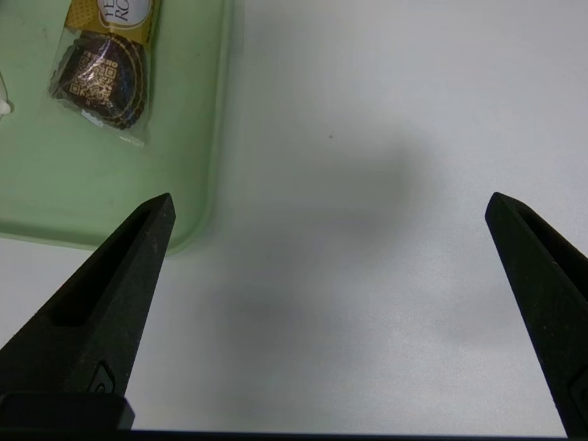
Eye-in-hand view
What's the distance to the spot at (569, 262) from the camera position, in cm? 8.4 centimetres
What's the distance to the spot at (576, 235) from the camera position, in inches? 7.6 inches
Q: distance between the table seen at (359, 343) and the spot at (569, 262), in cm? 14.0 centimetres
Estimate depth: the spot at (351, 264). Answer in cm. 20.8 centimetres
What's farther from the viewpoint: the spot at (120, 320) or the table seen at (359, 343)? the table seen at (359, 343)
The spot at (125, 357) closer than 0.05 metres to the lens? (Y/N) N
